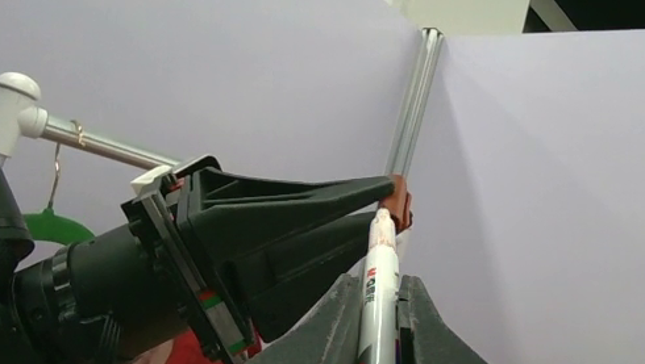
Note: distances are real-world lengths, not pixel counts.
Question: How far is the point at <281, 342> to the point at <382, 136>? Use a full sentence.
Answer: The distance separating the point at <281, 342> and the point at <382, 136> is roughly 98.1 centimetres.

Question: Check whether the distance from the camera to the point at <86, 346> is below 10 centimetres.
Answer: No.

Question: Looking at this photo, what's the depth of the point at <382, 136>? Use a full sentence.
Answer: Seen from the camera, the point at <382, 136> lies at a depth of 106.5 centimetres.

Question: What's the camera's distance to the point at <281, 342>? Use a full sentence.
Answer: The estimated depth of the point at <281, 342> from the camera is 9.8 centimetres.

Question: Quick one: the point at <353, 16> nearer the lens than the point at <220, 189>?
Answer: No.

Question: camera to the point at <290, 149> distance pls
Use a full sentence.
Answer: The point at <290, 149> has a depth from the camera of 91.9 centimetres.

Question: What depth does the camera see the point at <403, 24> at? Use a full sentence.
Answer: The camera sees the point at <403, 24> at a depth of 108.5 centimetres.

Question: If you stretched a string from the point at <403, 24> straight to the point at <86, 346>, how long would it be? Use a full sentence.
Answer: The 3D distance between the point at <403, 24> and the point at <86, 346> comes to 95.5 centimetres.

